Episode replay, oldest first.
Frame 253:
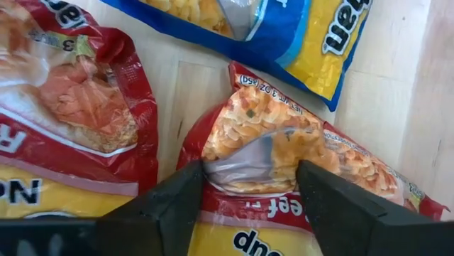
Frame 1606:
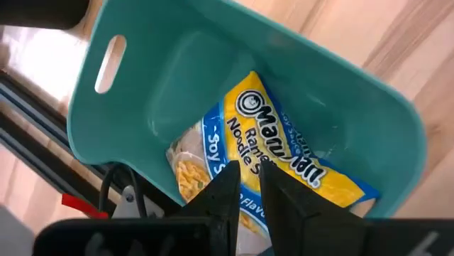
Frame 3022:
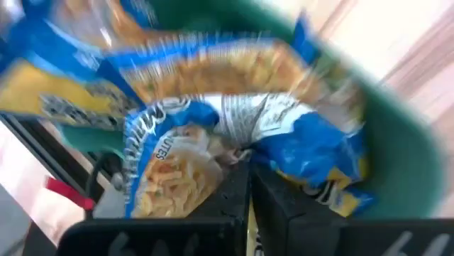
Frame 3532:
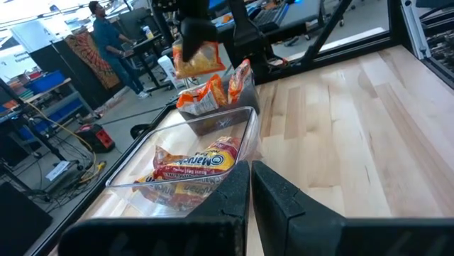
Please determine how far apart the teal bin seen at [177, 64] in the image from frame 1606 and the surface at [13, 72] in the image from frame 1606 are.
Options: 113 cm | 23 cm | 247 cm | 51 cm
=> 23 cm
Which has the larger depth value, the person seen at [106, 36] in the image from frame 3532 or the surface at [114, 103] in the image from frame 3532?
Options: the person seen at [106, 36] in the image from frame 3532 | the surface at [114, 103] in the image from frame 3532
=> the surface at [114, 103] in the image from frame 3532
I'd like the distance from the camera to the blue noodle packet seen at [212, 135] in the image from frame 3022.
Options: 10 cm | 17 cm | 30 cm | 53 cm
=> 10 cm
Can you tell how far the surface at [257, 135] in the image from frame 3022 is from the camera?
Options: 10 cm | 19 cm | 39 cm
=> 10 cm
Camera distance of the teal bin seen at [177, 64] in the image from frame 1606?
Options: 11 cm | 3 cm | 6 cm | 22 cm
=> 22 cm
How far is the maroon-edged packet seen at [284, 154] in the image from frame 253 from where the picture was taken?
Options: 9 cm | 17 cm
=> 9 cm
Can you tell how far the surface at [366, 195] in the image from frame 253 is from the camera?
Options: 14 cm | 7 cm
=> 7 cm
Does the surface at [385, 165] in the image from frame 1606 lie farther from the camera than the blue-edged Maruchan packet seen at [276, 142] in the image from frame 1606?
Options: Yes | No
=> No
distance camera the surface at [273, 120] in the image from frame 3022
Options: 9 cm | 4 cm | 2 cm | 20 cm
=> 9 cm
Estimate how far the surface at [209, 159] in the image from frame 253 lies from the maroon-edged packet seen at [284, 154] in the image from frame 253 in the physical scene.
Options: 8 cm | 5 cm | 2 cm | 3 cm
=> 3 cm
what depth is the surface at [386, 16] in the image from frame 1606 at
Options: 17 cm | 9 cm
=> 17 cm
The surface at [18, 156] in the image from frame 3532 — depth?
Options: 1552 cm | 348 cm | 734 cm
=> 348 cm
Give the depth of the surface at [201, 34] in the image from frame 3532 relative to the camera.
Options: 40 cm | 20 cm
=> 40 cm
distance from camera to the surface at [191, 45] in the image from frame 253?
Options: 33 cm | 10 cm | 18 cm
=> 10 cm
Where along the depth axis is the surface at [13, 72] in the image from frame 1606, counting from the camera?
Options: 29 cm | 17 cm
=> 29 cm
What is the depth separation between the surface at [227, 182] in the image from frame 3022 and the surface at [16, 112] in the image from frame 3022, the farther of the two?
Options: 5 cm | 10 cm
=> 5 cm
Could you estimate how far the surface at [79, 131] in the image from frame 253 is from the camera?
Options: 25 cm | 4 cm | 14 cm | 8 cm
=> 8 cm
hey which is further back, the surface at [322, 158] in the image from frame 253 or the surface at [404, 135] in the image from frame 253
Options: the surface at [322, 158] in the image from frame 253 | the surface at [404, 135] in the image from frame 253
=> the surface at [404, 135] in the image from frame 253
